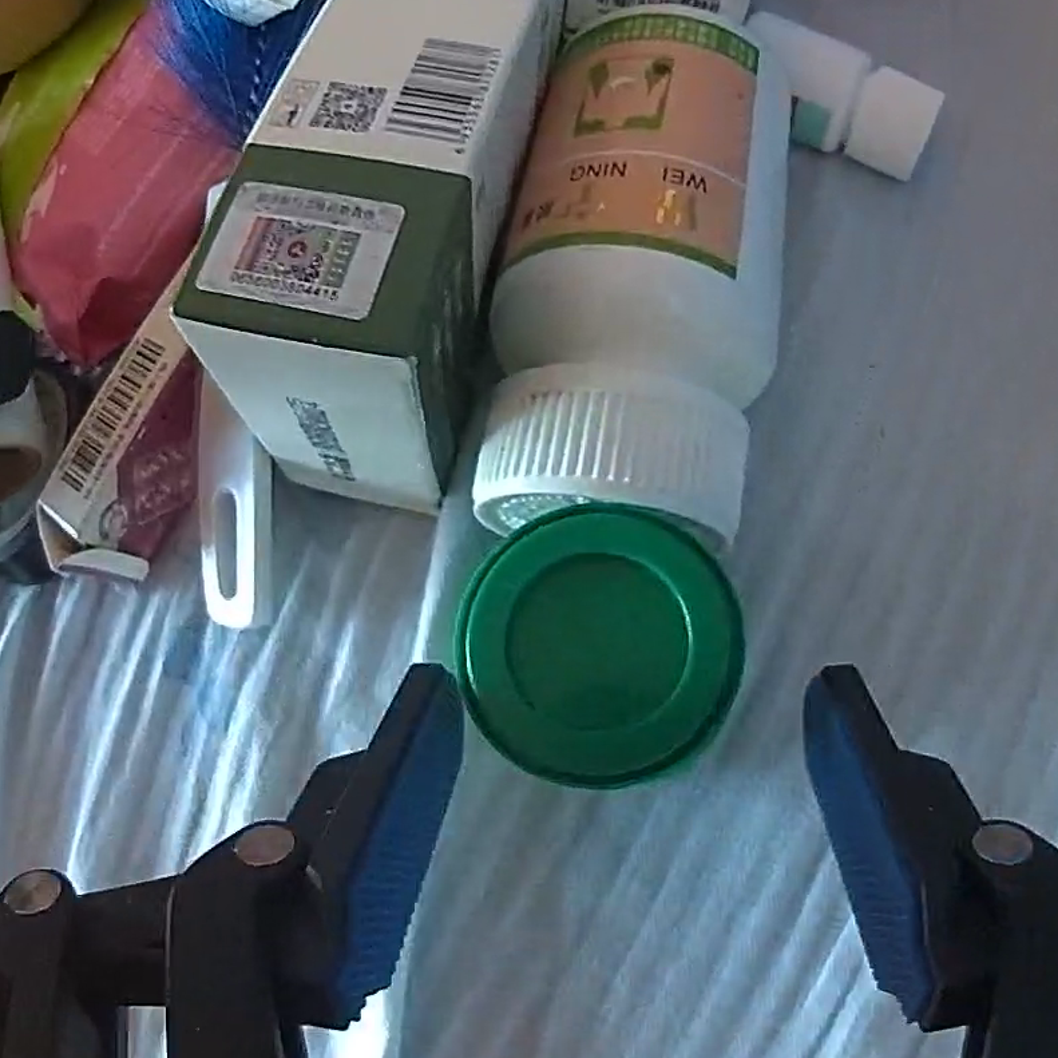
Query: The green screw cap at (601, 646) less wide than 9.5cm?
1: No
2: Yes
Result: 2
Query: If you measured from the camera, would the green screw cap at (601, 646) or the clothed table at (1053, 573) be closer?
1: the green screw cap
2: the clothed table
Result: 1
Query: What's the as-the-crow-flies distance from the uncapped white bottle at (638, 225) to the clothed table at (1053, 573)?
1: 18.7cm
2: 10.6cm
Result: 2
